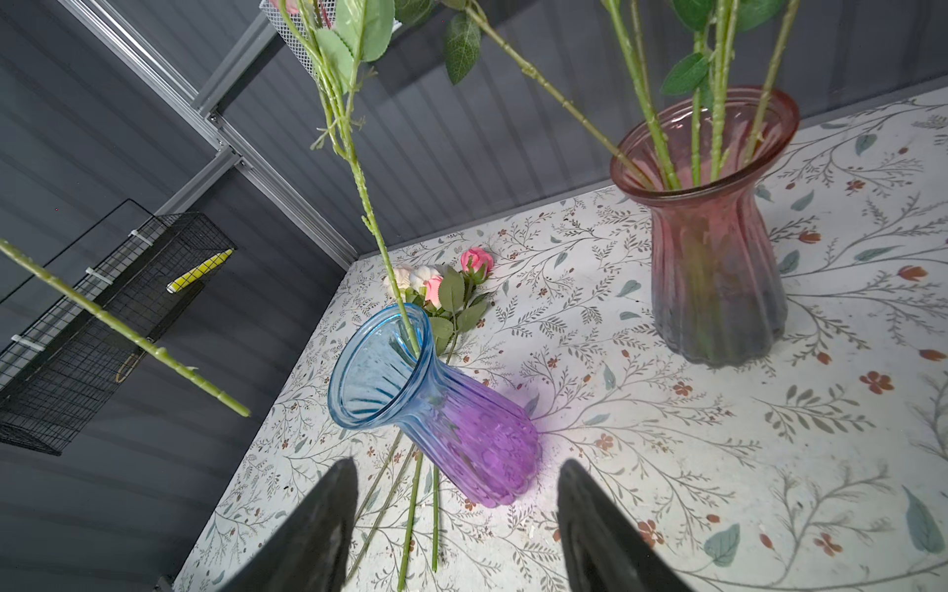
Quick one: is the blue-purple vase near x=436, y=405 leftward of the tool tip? Yes.
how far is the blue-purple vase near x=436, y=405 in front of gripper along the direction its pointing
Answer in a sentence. The fingertips would come level with the blue-purple vase near x=436, y=405 after a forward move of 13.4cm.
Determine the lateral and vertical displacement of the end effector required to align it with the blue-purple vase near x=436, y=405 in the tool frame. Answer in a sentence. To center the blue-purple vase near x=436, y=405 on the tool axis, the gripper moves 1.4cm to the left and 10.7cm down.
